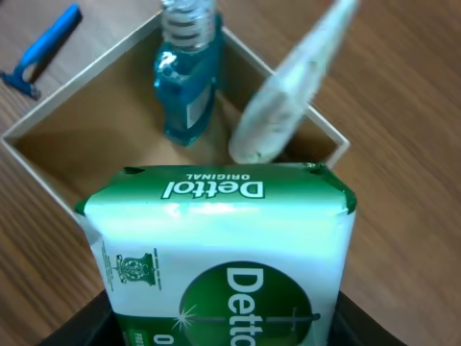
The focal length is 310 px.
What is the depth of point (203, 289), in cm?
6.3
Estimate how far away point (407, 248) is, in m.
0.341
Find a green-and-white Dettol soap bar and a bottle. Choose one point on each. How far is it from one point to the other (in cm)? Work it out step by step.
Green-and-white Dettol soap bar: at (219, 239), depth ~ 5.9 cm
Bottle: at (189, 53), depth ~ 20.4 cm
Difference across the image ~ 9.4 cm
Depth difference = 20.4 - 5.9 = 14.5 cm
Total distance = sqrt(difference across the image**2 + depth difference**2) = sqrt(9.4**2 + 14.5**2) = 17.3 cm
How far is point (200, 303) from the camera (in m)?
0.064
